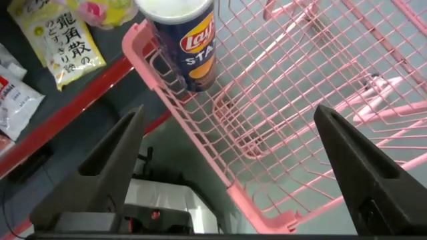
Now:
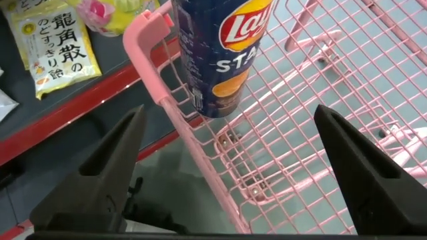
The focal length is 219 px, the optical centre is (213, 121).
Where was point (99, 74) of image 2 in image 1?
[104, 64]
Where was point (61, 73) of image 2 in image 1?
[74, 67]
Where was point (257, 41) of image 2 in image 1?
[210, 42]
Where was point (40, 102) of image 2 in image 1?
[61, 92]
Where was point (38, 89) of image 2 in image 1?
[58, 82]
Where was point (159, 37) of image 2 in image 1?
[147, 39]
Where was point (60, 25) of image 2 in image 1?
[64, 25]
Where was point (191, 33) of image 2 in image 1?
[165, 45]
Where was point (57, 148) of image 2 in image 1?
[77, 129]
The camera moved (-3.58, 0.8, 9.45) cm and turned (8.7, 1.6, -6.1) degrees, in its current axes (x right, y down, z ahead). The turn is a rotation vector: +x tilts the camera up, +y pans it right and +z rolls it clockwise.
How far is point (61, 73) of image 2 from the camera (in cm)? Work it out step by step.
Same point in image 1: (74, 67)
Lens distortion: small
Without the rotation = (74, 67) rotated by (-8.7, -1.6, 6.1) degrees = (74, 86)
Parallax in x = 74 - 61 = 13 px
Pixels from centre = 74 - 213 = -139 px
Depth = (focal length * move right - pixels from centre * move ahead) / parallax = (219 * (-3.58) - (-139) * 9.45) / 13 = (-784.02 - (-1313.55)) / 13 = 529.53 / 13 = 40.7 cm
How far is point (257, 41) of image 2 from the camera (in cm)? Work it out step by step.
Same point in image 1: (210, 42)
Lens distortion: small
Without the rotation = (210, 42) rotated by (-8.7, -1.6, 6.1) degrees = (210, 78)
Parallax in x = 210 - 257 = -47 px
Pixels from centre = 210 - 213 = -3 px
Depth = (focal length * move right - pixels from centre * move ahead) / parallax = (219 * (-3.58) - (-3) * 9.45) / (-47) = (-784.02 - (-28.35)) / (-47) = -755.67 / (-47) = 16.1 cm
